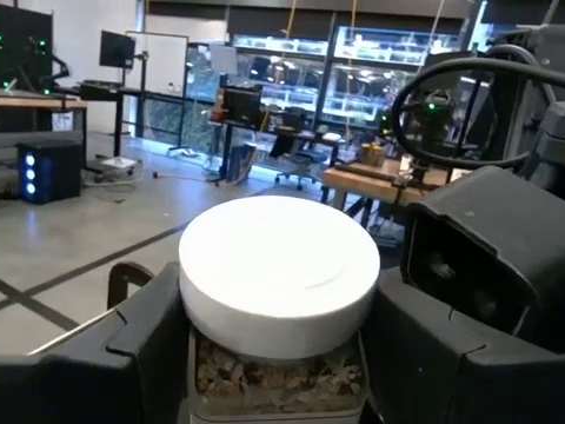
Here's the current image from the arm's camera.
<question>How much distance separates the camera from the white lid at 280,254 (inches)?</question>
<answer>approximately 3.5 in</answer>
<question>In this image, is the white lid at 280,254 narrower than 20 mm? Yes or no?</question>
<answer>no</answer>
